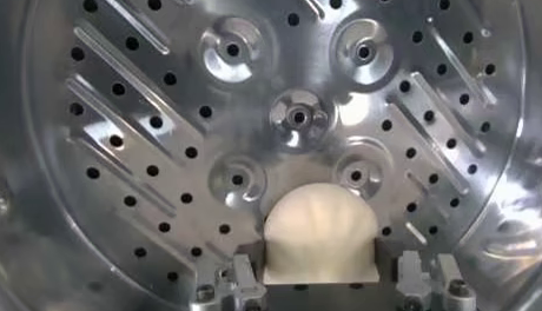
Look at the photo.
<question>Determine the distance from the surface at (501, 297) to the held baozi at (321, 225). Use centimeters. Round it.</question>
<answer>~11cm.</answer>
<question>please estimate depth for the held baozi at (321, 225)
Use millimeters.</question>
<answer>~231mm.</answer>
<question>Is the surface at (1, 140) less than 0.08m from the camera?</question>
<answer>No.</answer>
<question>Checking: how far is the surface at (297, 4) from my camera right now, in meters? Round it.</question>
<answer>~0.21m.</answer>
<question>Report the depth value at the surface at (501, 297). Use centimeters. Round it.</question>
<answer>~21cm.</answer>
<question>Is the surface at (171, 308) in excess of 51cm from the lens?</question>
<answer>No.</answer>
